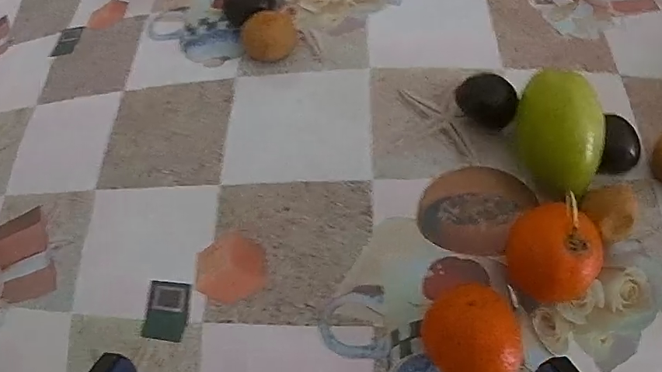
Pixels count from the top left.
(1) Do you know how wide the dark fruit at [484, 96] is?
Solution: Approximately 2.6 cm.
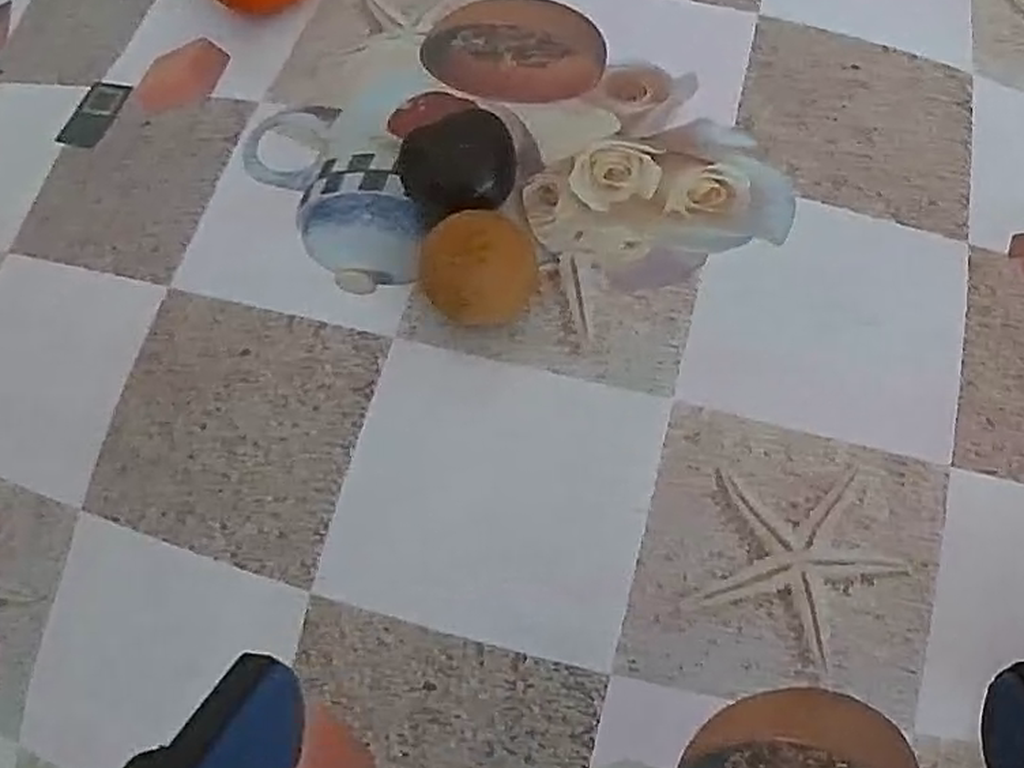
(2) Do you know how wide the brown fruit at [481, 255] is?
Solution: Approximately 2.5 cm.
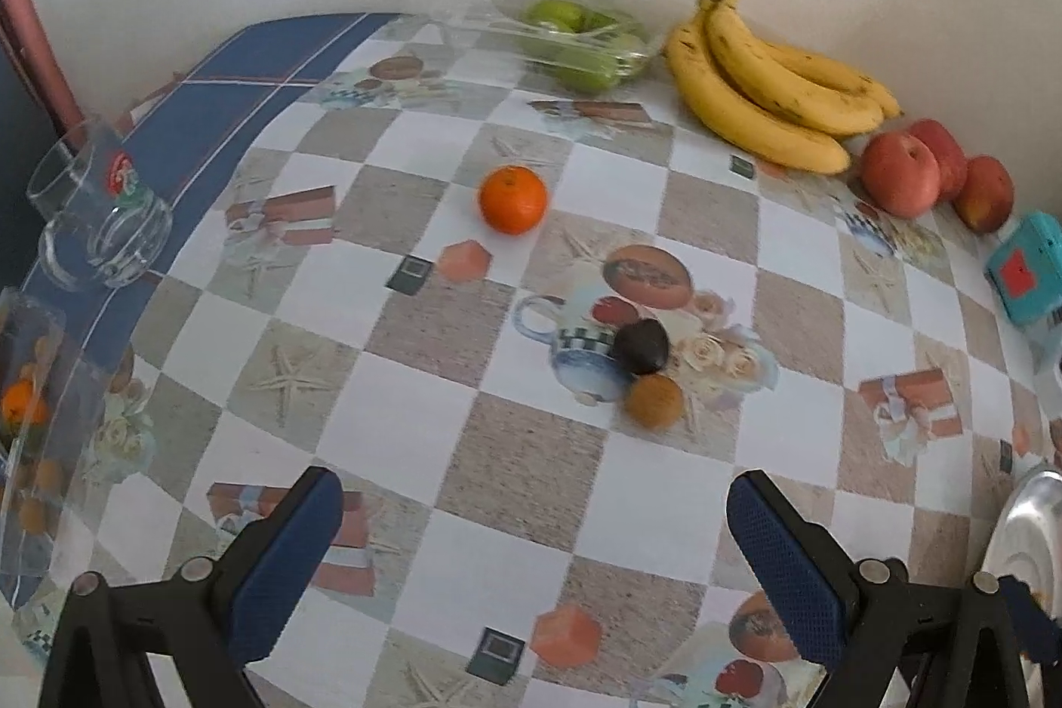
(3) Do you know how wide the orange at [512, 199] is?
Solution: Approximately 3.9 cm.
